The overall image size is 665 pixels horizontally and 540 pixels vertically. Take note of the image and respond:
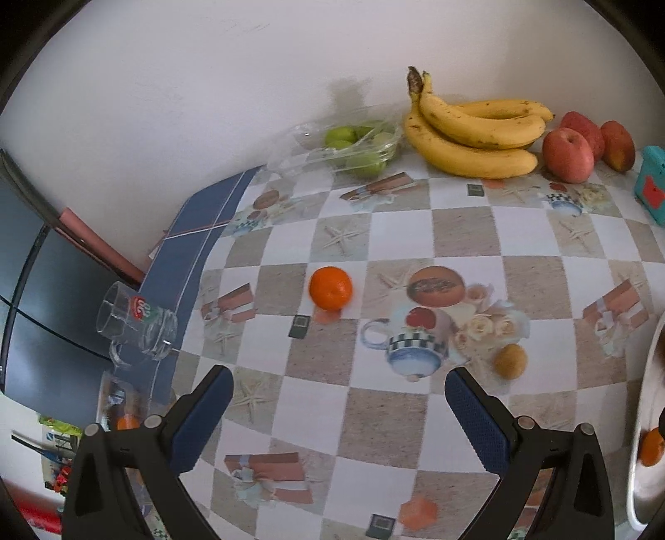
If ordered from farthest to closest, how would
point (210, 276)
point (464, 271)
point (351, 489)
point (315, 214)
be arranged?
1. point (210, 276)
2. point (315, 214)
3. point (464, 271)
4. point (351, 489)

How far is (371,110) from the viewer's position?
0.317 metres

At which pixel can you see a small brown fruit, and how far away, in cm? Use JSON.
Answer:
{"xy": [510, 360], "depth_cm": 15.1}

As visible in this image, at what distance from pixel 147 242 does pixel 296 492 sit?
107.5 centimetres

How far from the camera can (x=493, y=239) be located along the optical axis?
210 millimetres

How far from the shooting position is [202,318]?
1.032ft

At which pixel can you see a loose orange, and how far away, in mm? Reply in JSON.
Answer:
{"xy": [331, 288], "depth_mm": 221}

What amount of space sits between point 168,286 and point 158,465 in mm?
439

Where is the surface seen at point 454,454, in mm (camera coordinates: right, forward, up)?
(88, 149, -122)

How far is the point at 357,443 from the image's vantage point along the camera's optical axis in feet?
0.594

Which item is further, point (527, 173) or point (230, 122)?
point (230, 122)

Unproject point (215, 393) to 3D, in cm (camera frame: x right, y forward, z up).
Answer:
(-4.8, 8.7, -4.0)

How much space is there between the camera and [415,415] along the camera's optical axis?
0.176m

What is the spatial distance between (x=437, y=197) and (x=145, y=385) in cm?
49.7

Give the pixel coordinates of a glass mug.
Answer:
(135, 324)

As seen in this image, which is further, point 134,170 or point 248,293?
point 134,170

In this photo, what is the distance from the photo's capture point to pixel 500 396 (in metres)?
0.156

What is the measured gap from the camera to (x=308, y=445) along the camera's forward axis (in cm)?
19.3

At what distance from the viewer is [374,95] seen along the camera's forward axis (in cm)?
30.7

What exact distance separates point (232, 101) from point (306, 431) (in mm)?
519
